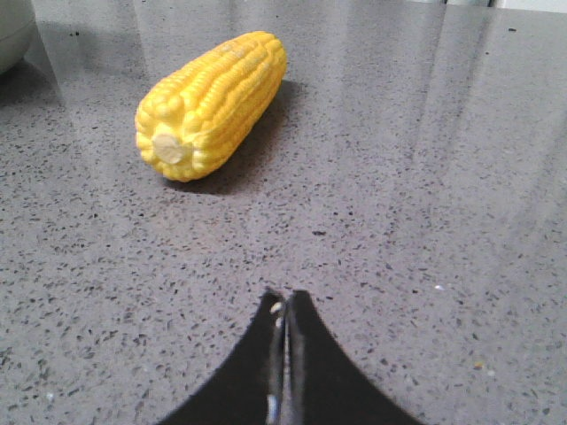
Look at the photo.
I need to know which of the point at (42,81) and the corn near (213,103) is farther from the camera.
the point at (42,81)

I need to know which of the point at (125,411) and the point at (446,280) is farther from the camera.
the point at (446,280)

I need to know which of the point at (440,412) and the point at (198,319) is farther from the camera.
the point at (198,319)

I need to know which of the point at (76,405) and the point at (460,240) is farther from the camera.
the point at (460,240)

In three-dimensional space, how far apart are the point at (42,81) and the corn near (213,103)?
19.7 centimeters

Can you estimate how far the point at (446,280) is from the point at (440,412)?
5.9 centimeters

